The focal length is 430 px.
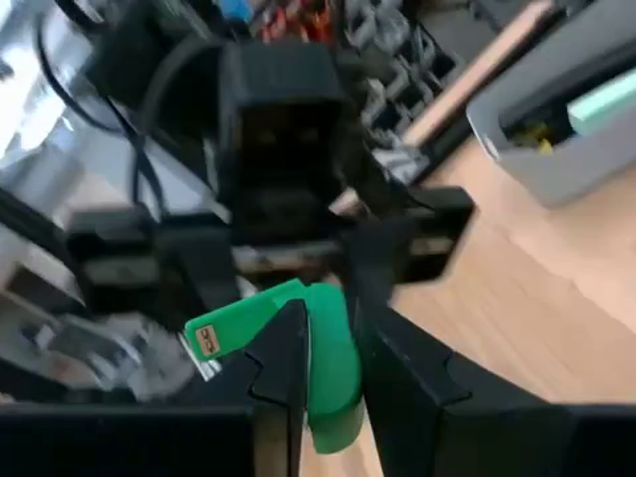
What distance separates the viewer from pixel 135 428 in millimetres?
34

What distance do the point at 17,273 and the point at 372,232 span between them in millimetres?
4601

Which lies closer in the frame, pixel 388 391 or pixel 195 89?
pixel 388 391

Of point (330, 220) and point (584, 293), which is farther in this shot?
point (584, 293)

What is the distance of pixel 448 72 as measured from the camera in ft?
7.189

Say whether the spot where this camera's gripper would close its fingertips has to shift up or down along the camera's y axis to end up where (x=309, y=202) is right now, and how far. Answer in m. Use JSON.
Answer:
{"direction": "up", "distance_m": 0.036}

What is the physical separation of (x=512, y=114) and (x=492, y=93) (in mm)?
34

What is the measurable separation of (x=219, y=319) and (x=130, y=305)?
0.098 metres

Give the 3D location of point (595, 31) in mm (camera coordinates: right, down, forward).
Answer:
(263, -197, 424)

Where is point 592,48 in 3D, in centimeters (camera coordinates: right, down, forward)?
(26.3, -18.3, 42.9)

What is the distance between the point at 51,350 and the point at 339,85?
374.7 centimetres

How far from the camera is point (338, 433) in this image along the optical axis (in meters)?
0.092

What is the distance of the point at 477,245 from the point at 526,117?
137mm

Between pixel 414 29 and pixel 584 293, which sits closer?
pixel 584 293

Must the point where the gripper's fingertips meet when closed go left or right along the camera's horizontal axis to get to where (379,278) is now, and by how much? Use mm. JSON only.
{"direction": "right", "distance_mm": 22}

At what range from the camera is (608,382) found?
29.2 cm

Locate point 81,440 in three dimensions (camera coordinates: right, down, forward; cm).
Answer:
(-2.0, 1.7, 3.4)

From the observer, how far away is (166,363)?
345.1 cm

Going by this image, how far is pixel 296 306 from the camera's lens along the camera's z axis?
0.098 m

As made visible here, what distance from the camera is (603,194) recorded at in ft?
1.274

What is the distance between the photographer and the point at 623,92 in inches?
14.35

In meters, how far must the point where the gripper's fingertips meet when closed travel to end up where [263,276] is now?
0.094

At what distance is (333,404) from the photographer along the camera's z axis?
0.089 m

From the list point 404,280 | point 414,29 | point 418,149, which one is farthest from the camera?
point 414,29

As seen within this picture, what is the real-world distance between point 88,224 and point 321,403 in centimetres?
12.6

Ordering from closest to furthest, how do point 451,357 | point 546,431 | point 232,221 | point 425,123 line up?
1. point 546,431
2. point 451,357
3. point 232,221
4. point 425,123

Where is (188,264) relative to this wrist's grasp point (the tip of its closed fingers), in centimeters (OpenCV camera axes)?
(-5.4, -0.9, 5.6)
